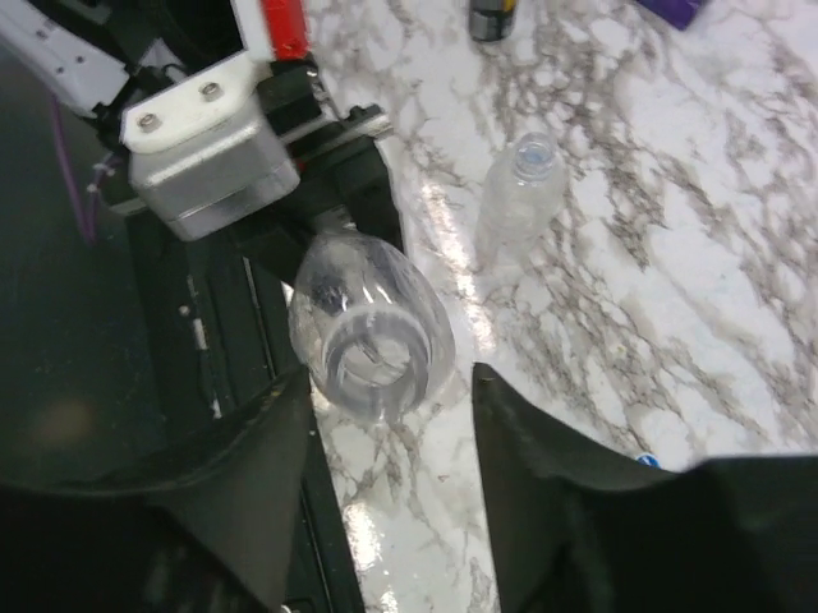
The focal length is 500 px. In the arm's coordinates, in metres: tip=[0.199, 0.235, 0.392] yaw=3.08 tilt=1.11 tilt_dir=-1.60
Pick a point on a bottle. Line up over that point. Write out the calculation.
Bottle: at (524, 185)
Going straight down, the gripper lands at: (391, 375)
Gap right in the picture ≈ 0.077 m
Gap up in the picture ≈ 0.160 m
Picture right, in the arm's axes = (cos(yaw), sin(yaw)) = (cos(3.08), sin(3.08)) = (-0.998, 0.062)
Picture up, in the arm's axes = (-sin(yaw), cos(yaw)) = (-0.062, -0.998)
Move = gap right * picture right + gap up * picture up = 0.077 * (-0.998, 0.062) + 0.160 * (-0.062, -0.998) = (-0.087, -0.155) m
Target = tip + move = (0.199, 0.235) + (-0.087, -0.155) = (0.112, 0.080) m
Length of the move = sqrt((-0.087)^2 + (-0.155)^2) = 0.178 m
Lined up before moving (within 0.02 m)? 0.178 >= 0.02, so no
